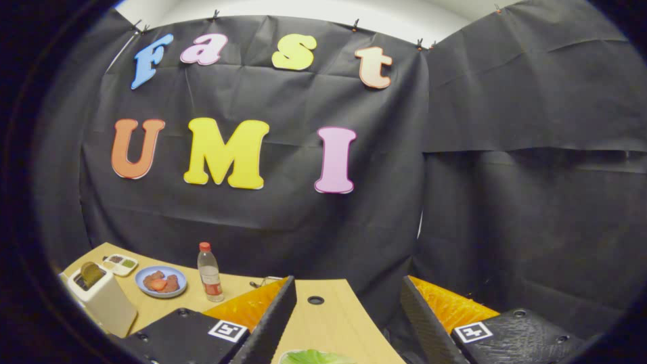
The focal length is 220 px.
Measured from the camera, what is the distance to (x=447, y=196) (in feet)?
2.51

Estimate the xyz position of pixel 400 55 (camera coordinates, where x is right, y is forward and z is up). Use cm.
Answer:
(37.1, 88.8, 75.7)

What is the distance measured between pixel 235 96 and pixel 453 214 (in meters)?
1.04

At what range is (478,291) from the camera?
0.52m

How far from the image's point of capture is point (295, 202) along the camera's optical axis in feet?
2.88

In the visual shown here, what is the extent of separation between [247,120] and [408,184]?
0.76 m

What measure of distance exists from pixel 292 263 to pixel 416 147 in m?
0.81

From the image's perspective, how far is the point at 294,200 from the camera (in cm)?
87.6

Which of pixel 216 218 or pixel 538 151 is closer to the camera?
pixel 538 151

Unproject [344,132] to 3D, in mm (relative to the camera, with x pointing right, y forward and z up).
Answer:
(82, 885, 234)

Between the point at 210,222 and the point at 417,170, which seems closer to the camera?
the point at 210,222

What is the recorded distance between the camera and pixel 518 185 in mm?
448

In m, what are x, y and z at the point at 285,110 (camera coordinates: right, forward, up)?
(-0.166, 0.855, 0.337)

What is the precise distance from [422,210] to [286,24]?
1.25 meters

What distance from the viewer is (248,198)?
851mm

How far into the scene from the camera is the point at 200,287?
57.8 cm

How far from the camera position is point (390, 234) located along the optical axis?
0.93 metres

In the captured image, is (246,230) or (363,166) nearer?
(246,230)

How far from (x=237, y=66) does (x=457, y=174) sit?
107.3cm

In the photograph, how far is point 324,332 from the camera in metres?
0.44

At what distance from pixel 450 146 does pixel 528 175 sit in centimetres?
37.2

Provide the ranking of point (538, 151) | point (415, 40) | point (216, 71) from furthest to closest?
point (415, 40) > point (216, 71) > point (538, 151)

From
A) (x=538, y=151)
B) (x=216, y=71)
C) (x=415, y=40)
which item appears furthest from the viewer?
(x=415, y=40)
